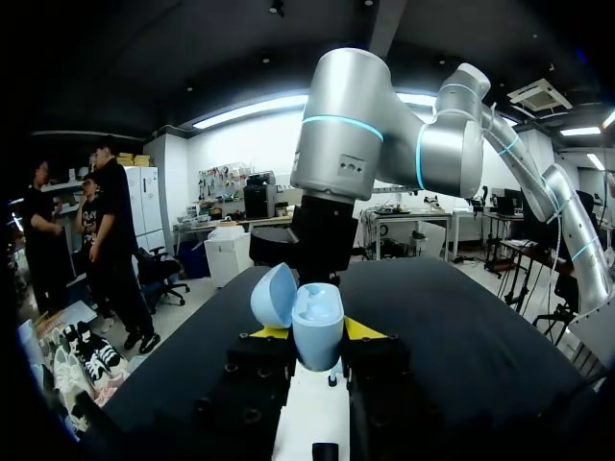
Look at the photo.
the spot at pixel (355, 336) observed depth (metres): 0.089
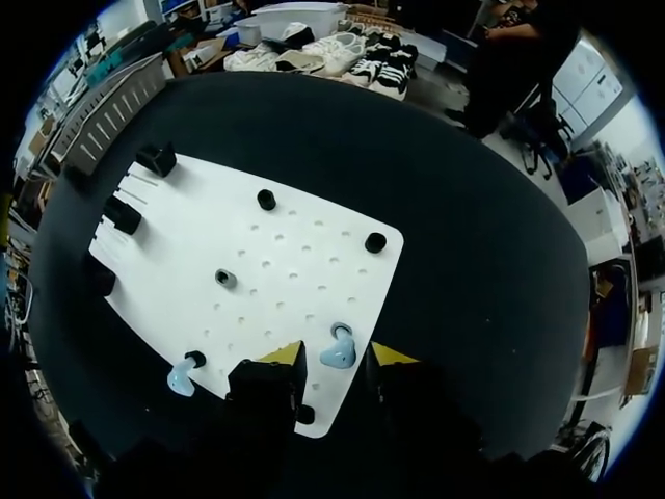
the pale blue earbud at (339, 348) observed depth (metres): 0.101
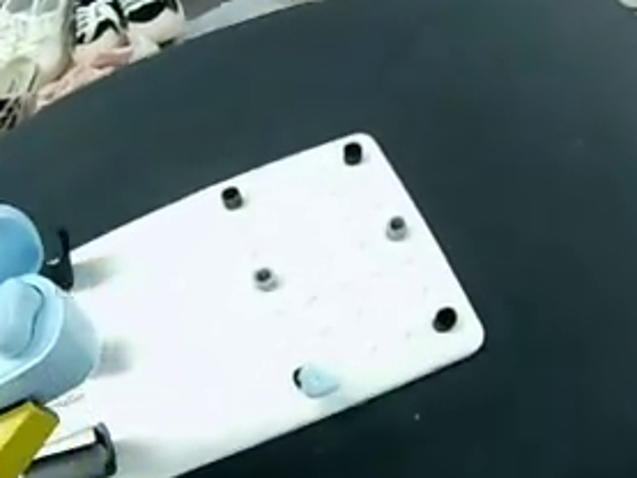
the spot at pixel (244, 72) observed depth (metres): 0.374
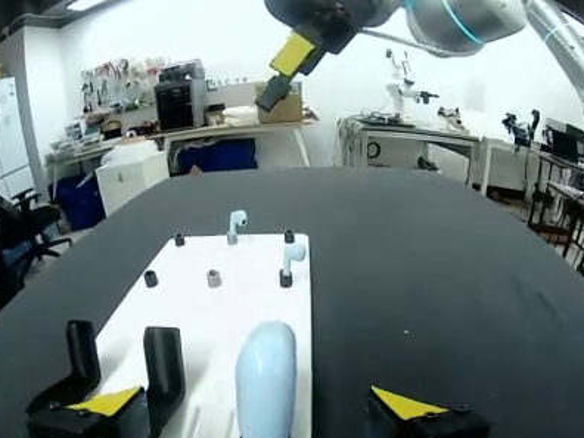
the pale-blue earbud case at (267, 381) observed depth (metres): 0.104
